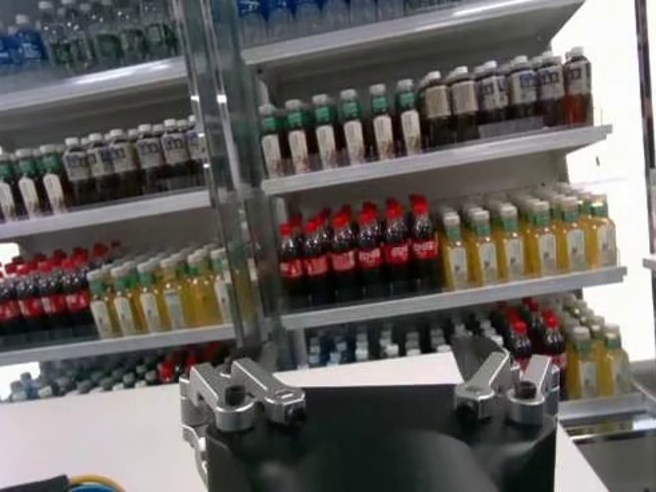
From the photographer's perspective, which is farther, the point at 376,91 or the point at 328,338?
the point at 328,338

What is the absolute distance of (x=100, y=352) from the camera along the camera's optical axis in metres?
1.268

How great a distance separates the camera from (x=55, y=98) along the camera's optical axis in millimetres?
1245

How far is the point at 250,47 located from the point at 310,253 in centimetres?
55.6

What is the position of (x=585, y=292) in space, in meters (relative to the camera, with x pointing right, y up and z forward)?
(0.889, -0.159, 1.465)

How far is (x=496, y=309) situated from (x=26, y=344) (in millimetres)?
1369

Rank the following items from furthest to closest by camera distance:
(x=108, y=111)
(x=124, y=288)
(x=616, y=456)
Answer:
(x=108, y=111), (x=124, y=288), (x=616, y=456)

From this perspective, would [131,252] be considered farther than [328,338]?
Yes

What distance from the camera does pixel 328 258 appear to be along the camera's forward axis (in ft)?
3.857

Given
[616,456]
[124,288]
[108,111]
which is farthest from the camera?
[108,111]

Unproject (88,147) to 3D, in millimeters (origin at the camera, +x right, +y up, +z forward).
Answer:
(-652, 268, 1250)

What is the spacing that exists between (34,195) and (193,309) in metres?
0.552

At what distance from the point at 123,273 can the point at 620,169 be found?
5.082 feet

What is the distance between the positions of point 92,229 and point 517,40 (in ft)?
5.010

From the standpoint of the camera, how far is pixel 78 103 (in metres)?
1.330

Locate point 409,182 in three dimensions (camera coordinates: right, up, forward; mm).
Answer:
(266, 205, 1426)

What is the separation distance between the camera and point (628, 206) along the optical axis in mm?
1386

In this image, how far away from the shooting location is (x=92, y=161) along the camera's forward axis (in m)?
1.248

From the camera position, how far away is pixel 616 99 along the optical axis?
134.4cm

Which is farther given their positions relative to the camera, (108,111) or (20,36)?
(108,111)

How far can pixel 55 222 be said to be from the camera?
124.7cm

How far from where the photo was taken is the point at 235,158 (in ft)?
3.519

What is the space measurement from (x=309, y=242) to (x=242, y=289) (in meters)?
0.212
